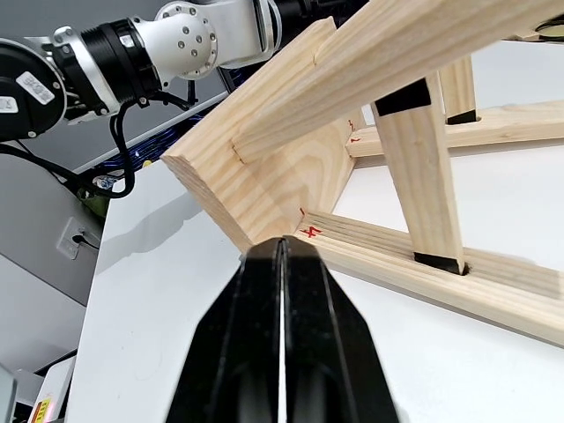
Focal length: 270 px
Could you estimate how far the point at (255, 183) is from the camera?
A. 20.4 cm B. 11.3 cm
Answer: A.
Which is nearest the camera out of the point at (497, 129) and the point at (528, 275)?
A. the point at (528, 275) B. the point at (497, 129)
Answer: A.
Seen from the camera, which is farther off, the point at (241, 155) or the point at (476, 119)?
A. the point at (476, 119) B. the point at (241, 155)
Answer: A.
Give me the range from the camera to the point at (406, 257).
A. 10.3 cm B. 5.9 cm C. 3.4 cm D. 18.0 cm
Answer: D.
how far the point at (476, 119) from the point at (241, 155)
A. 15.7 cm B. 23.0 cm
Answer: B.
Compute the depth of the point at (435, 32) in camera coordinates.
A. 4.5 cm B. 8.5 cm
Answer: B.
